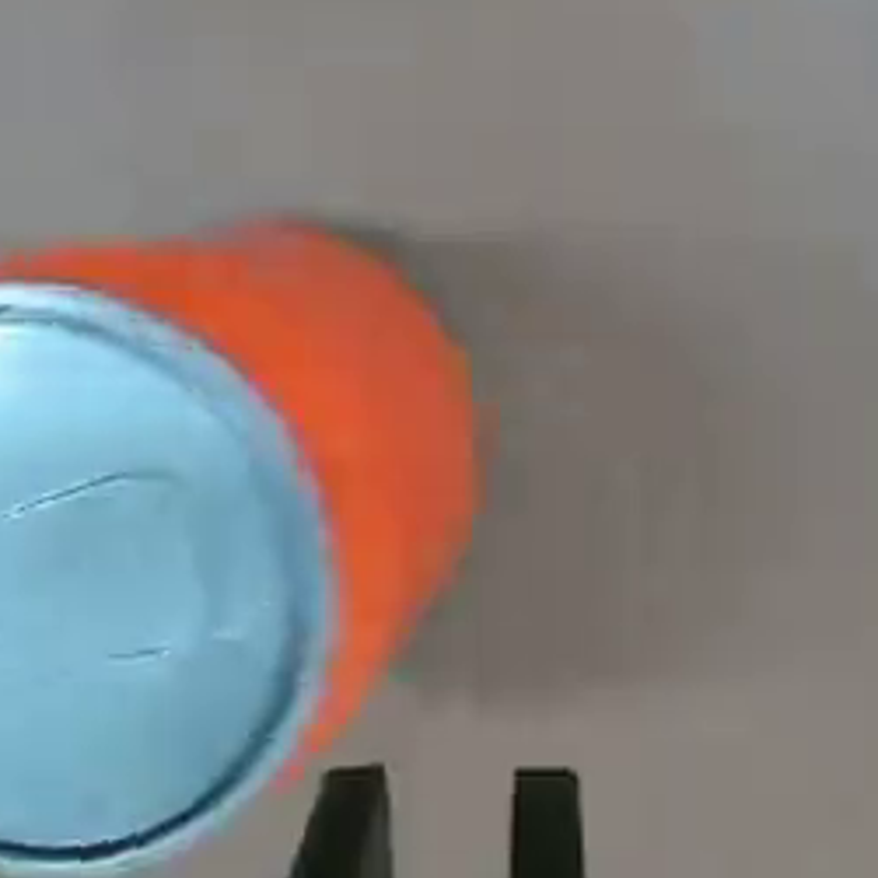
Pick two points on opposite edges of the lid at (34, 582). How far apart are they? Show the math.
Actual size ≈ 15.8 cm
Opposite edges: (34, 288), (34, 869)
Apparent size = 869 - 288 = 581 px
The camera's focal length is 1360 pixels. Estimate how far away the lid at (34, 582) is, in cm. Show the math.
Distance from the camera = focal length × actual size / apparent size = 1360 × 15.8 / 581 = 37.0 cm
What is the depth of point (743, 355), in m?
0.53
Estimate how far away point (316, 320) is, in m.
0.41
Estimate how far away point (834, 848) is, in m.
0.55
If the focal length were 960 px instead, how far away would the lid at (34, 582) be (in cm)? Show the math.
Distance from the camera = focal length × actual size / apparent size = 960 × 15.8 / 581 = 26.1 cm
